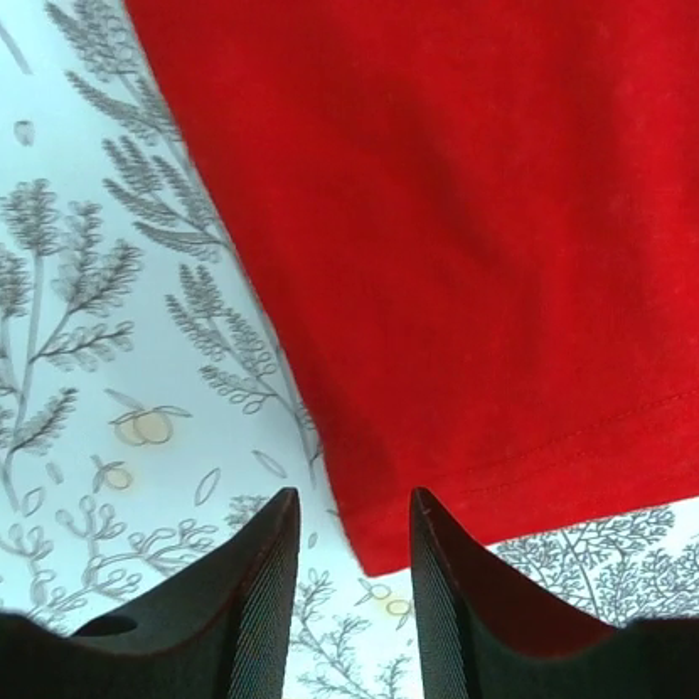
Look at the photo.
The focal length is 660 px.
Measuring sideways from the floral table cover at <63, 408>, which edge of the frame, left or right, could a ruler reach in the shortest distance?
left
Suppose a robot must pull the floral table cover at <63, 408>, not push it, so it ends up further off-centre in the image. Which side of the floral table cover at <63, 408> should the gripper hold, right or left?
left
